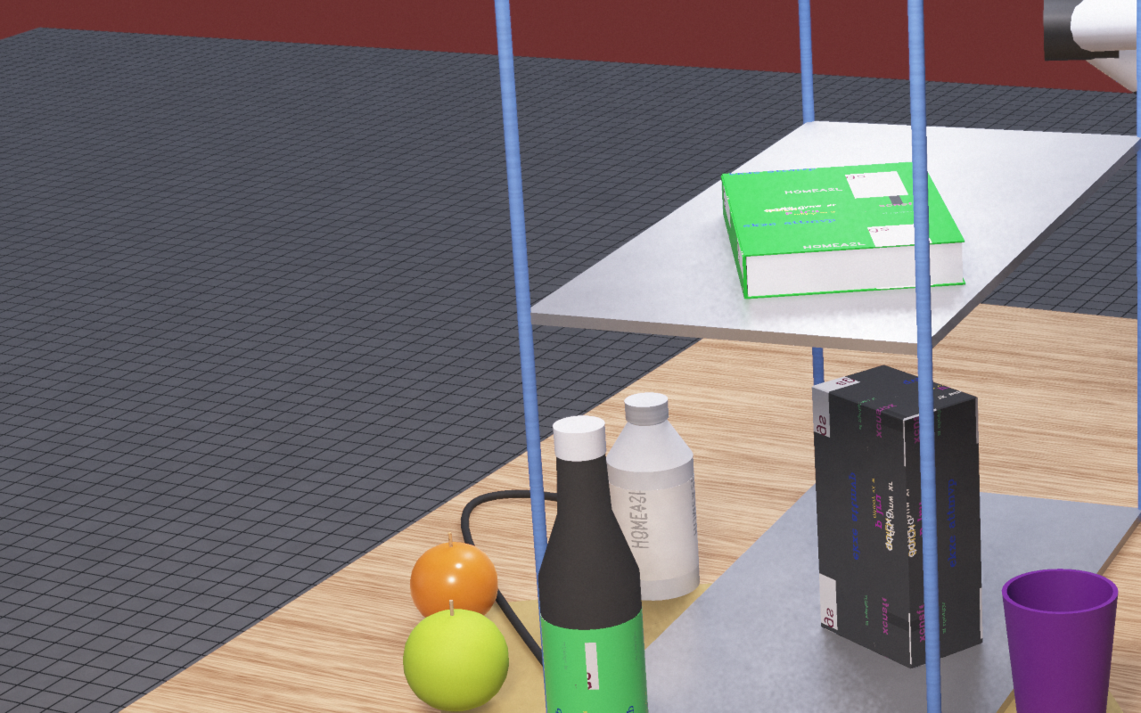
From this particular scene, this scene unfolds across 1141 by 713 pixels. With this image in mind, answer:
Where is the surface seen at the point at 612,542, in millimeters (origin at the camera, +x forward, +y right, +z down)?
(1667, 25, 108)

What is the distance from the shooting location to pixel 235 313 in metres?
5.23

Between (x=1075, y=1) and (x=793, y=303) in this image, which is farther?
(x=1075, y=1)

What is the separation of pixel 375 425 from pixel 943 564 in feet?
9.21

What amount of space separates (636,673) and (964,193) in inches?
16.25

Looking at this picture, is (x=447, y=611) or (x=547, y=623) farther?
(x=447, y=611)

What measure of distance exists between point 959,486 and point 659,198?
3994 mm

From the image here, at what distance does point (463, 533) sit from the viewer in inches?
83.62

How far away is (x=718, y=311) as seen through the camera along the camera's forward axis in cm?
167.1

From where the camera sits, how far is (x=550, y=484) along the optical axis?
2.23m

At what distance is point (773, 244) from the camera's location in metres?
1.70

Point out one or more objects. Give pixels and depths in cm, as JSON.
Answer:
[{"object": "box", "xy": [889, 513], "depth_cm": 182.4}]

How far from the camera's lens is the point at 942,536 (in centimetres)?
183.1

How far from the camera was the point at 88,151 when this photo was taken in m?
6.51

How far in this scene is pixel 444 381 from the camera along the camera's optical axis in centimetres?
478.1

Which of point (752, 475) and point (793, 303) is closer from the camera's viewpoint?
point (793, 303)

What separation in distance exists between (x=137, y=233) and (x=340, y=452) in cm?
147.6

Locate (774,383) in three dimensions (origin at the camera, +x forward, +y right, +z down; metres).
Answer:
(2.427, 0.172, 0.023)
